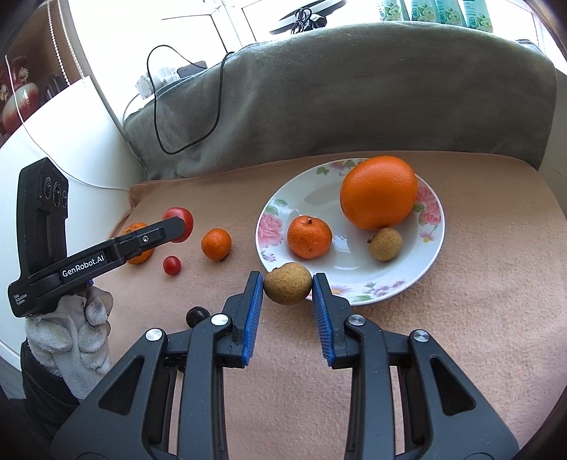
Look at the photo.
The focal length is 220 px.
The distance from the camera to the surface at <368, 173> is seventeen centimetres.
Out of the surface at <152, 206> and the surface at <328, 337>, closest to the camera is the surface at <328, 337>.
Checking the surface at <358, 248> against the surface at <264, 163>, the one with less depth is the surface at <358, 248>.
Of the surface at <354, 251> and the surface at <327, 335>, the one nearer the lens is the surface at <327, 335>.
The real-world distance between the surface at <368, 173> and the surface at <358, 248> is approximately seven centimetres.
